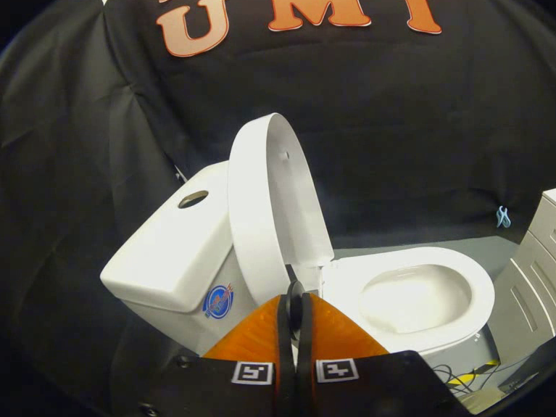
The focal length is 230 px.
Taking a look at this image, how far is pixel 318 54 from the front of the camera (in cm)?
66.9

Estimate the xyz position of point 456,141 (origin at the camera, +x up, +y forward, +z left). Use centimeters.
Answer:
(34.4, 78.4, -80.5)

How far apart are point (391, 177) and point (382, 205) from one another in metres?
0.193

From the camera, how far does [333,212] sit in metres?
1.193

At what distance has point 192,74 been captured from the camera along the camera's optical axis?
2.562ft

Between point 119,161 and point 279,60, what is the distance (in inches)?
30.44

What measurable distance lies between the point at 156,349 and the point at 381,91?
5.250 feet

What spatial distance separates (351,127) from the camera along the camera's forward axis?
86.2cm

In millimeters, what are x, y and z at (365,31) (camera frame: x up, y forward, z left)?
(753, 566, -311)

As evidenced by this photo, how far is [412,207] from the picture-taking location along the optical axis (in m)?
1.088

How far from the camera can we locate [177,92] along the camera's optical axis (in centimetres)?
84.6

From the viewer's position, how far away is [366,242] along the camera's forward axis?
4.347 ft

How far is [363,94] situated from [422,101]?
0.858ft

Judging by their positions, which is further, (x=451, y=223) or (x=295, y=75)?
(x=451, y=223)

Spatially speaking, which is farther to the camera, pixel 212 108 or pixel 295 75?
pixel 212 108

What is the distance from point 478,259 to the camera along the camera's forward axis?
0.916 m

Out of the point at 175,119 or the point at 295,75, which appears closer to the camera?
the point at 295,75

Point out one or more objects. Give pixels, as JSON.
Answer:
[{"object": "open bowl", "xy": [415, 296]}, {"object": "lid", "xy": [270, 204]}, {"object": "tank", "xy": [172, 244]}]
